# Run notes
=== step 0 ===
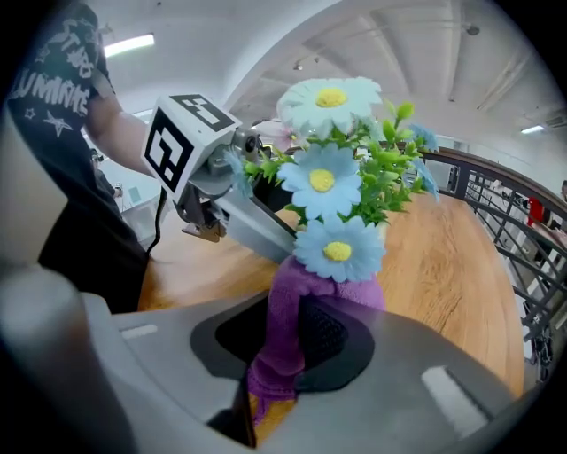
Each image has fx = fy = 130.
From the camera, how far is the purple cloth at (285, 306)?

~3.4in.

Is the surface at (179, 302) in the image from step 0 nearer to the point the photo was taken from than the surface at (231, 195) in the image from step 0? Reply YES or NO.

NO.

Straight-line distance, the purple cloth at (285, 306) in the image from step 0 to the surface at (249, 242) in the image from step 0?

~2.2in.

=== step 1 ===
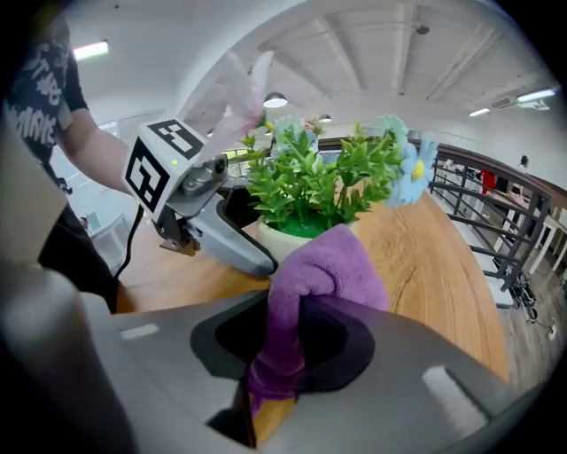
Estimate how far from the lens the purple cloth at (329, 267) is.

~3.6in.

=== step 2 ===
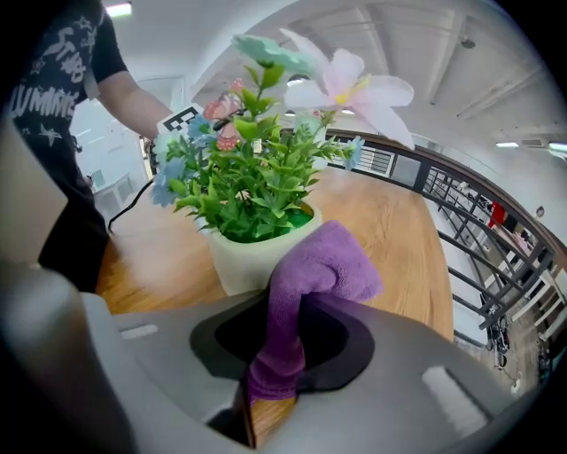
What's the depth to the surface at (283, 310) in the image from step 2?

~3.3in.

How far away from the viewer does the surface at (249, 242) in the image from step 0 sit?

~4.3in.

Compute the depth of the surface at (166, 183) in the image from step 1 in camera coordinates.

~3.5in.

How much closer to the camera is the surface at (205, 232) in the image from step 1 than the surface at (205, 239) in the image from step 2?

3.8in.

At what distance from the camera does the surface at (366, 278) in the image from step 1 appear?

~3.6in.

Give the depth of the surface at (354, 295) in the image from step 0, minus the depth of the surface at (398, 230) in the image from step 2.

-6.2in.

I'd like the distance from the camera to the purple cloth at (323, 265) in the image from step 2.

~3.7in.

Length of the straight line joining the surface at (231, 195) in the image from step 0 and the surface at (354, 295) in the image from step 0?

~4.7in.

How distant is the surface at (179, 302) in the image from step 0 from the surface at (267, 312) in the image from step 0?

~5.8in.

